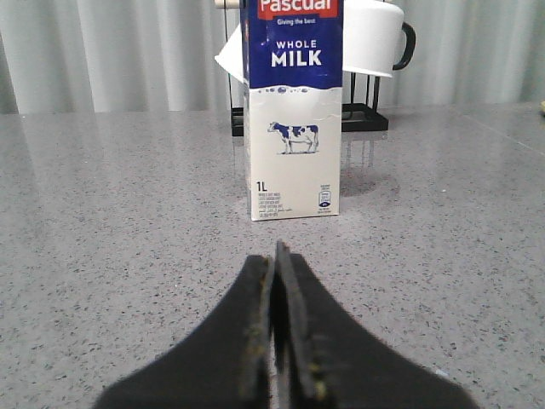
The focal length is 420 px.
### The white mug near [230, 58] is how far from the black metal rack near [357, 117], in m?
0.236 metres

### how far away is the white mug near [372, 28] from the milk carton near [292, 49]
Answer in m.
0.274 metres

